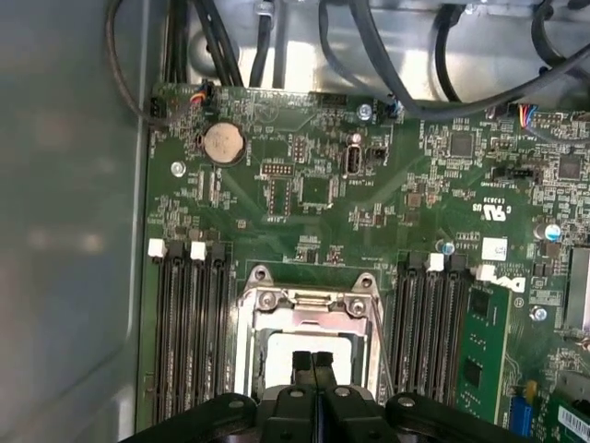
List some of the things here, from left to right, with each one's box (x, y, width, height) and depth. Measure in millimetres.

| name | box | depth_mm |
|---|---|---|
| green motherboard | [137, 88, 453, 353] | 191 |
| metal screw | [171, 162, 15, 16] | 189 |
| black cable | [193, 0, 39, 86] | 197 |
| black cable | [200, 0, 43, 87] | 195 |
| black cable | [249, 16, 23, 72] | 201 |
| metal screw | [259, 292, 18, 17] | 187 |
| black cable | [318, 0, 77, 104] | 201 |
| black cable | [348, 0, 242, 121] | 132 |
| metal screw | [350, 299, 16, 17] | 187 |
| metal screw | [357, 103, 15, 18] | 189 |
| metal screw | [398, 397, 17, 11] | 108 |
| black cable | [434, 5, 32, 97] | 193 |
| black RAM slot | [444, 272, 23, 133] | 187 |
| metal screw | [530, 306, 18, 16] | 191 |
| black cable | [531, 0, 59, 82] | 175 |

